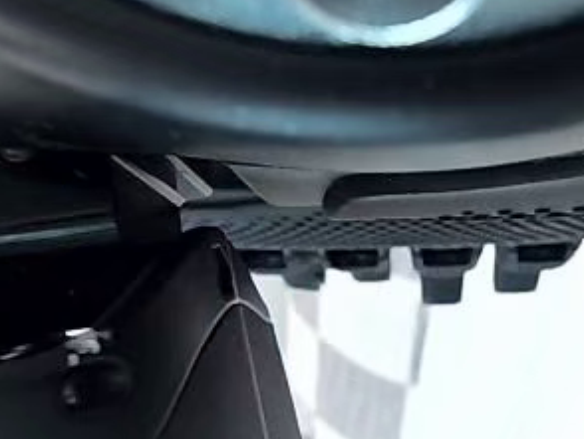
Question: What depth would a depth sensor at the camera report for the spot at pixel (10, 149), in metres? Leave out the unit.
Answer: 0.067

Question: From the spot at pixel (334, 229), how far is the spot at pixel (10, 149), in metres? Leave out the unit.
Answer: 0.041

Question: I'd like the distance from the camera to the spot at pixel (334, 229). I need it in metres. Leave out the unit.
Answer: 0.086

